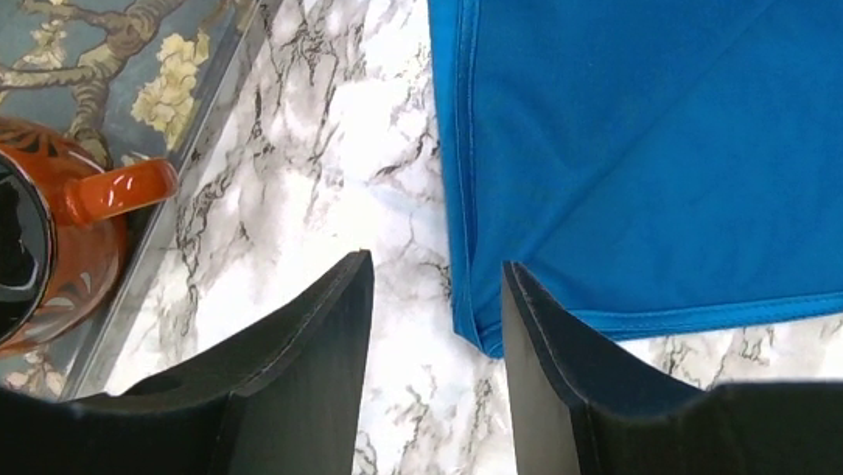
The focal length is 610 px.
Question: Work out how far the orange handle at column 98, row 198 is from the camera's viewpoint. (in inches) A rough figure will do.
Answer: 7 in

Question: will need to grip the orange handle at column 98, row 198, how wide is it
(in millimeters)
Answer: 13 mm

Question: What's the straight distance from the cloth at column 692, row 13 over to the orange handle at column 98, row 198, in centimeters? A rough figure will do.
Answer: 23 cm

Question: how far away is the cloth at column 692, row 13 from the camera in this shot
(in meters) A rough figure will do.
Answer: 0.25 m

